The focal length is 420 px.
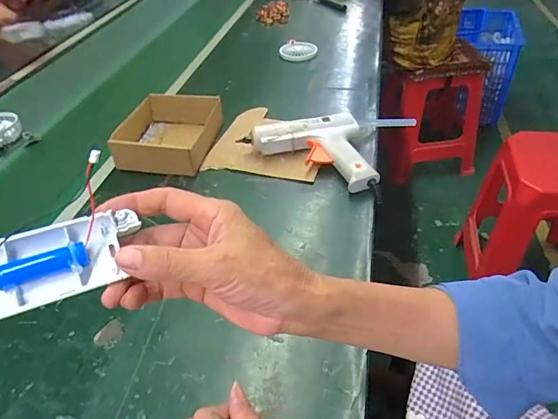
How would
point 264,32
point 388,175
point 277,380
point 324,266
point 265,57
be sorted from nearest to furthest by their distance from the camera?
point 277,380 → point 324,266 → point 265,57 → point 264,32 → point 388,175

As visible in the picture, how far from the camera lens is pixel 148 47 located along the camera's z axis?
133.8cm

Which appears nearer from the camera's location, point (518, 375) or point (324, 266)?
point (518, 375)

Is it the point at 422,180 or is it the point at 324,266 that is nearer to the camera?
the point at 324,266

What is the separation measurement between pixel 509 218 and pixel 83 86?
1.26 m

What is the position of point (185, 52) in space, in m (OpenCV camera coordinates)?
(-0.315, -0.526, 1.405)

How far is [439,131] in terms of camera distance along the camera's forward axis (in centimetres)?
214.4

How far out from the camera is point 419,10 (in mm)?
1327

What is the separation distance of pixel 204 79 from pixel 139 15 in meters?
0.59

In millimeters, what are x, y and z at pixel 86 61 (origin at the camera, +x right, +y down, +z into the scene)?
(-578, -445, 1255)

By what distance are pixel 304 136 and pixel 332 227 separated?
0.566 feet

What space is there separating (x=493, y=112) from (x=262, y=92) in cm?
131.8

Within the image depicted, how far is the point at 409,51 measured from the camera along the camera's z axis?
1428 millimetres

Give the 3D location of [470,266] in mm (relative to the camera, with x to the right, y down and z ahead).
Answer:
(587, 174, 1283)

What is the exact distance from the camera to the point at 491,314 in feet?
1.01

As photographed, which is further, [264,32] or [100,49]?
[100,49]

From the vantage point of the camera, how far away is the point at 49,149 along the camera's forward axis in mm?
760

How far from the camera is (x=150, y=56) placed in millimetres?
1359

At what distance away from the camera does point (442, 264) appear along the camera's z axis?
1392mm

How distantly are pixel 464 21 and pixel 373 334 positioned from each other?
1.78 m

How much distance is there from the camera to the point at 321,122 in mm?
669

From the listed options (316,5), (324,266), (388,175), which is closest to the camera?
(324,266)

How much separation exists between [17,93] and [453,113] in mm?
1803
